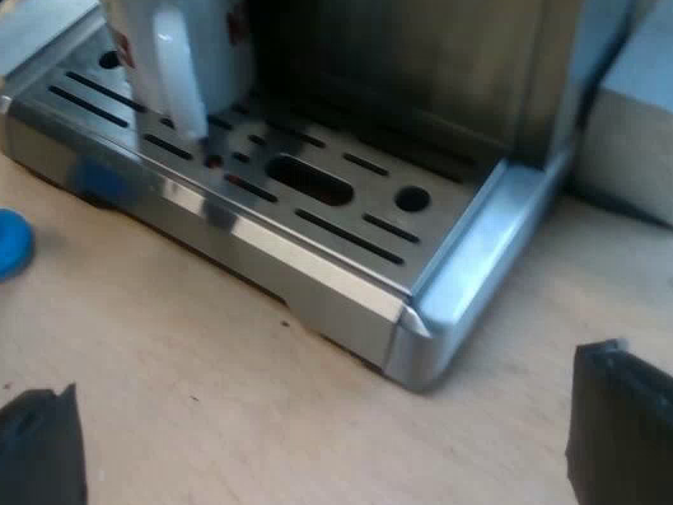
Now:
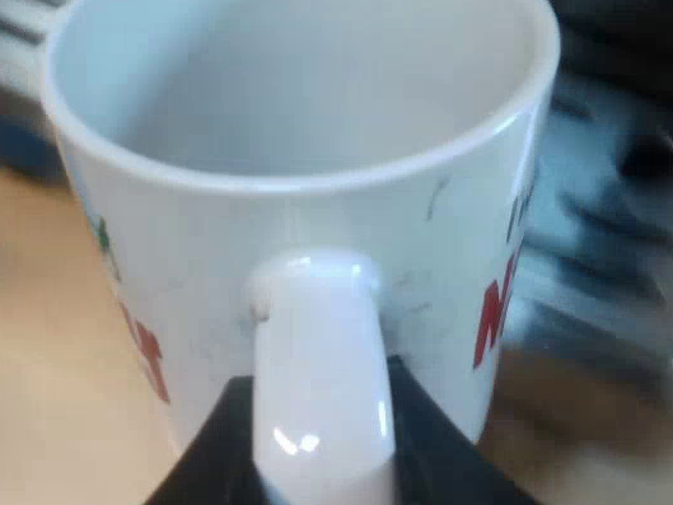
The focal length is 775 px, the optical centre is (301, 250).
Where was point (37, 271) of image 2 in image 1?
[91, 247]
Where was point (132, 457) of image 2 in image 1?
[125, 349]
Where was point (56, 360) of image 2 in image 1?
[92, 295]
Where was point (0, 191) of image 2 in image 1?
[78, 203]
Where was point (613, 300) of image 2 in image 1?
[387, 262]
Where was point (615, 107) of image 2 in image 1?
[413, 172]
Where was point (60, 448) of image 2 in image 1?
[85, 341]
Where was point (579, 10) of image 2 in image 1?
[406, 123]
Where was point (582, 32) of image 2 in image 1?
[405, 134]
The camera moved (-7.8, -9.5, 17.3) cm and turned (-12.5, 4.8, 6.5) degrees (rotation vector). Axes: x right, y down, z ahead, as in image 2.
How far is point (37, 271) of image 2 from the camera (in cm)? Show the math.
Match in image 1: (91, 247)
Lens distortion: small
Corrected for the turn = (91, 247) rotated by (12.5, -4.8, -6.5) degrees = (5, 102)
Disparity in y = 102 - 271 = -169 px
Pixels from centre = 102 - 250 = -148 px
Depth = (focal length · move down - pixels from centre · move ahead) / disparity = (775 · (-9.5) - (-148) · 17.3) / (-169) = (-7362.5 - (-2560.4)) / (-169) = -4802.1 / (-169) = 28.4 cm
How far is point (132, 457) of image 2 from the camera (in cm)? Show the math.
Match in image 1: (125, 349)
Lens distortion: small
Corrected for the turn = (125, 349) rotated by (12.5, -4.8, -6.5) degrees = (60, 203)
Disparity in y = 203 - 457 = -254 px
Pixels from centre = 203 - 250 = -47 px
Depth = (focal length · move down - pixels from centre · move ahead) / disparity = (775 · (-9.5) - (-47) · 17.3) / (-254) = (-7362.5 - (-813.1)) / (-254) = -6549.4 / (-254) = 25.8 cm
